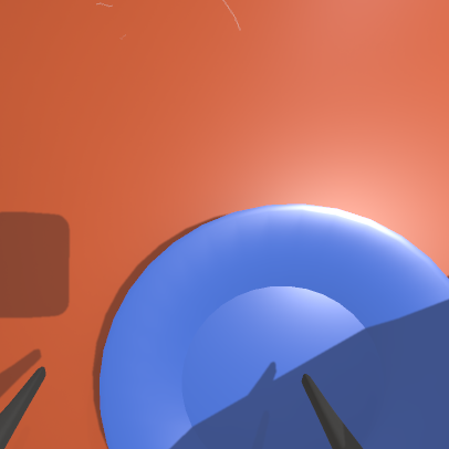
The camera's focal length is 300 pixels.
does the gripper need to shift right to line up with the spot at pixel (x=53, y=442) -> No.
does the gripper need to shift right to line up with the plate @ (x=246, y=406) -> Yes.
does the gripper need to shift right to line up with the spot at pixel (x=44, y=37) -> No.
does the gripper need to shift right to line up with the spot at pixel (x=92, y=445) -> No.
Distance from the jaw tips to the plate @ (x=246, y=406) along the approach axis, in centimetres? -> 1.0 cm from the fingertips.
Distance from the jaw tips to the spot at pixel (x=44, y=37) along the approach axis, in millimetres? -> I'd say 92 mm.
